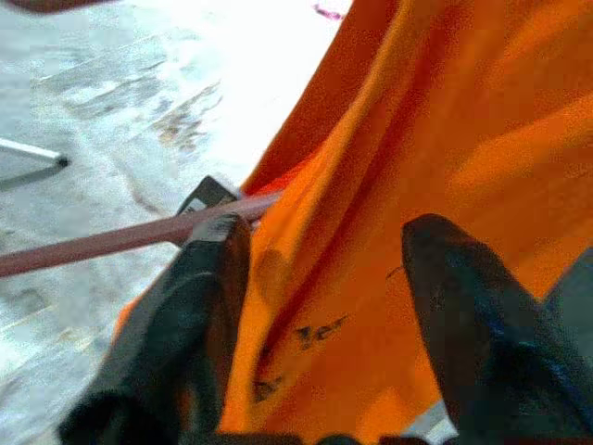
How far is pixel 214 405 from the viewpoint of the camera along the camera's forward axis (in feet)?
0.210

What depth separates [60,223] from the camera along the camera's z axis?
82.3 centimetres

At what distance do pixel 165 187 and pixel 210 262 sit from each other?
96.8 centimetres

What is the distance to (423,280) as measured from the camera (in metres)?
0.080

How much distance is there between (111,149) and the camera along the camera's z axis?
987 millimetres

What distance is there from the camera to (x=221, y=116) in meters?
1.256

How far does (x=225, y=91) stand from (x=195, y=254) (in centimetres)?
139.0

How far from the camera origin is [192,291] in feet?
0.209

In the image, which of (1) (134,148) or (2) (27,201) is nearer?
(2) (27,201)

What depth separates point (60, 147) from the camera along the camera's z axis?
0.933 meters

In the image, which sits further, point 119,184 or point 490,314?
point 119,184

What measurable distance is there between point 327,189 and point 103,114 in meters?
1.142

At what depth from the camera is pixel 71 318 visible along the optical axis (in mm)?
707

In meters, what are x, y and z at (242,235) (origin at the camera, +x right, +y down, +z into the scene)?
(-0.014, 0.004, 0.095)

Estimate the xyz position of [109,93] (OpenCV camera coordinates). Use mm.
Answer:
(-557, -376, 1116)

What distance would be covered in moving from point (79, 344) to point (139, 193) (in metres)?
0.388

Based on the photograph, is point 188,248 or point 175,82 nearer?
point 188,248
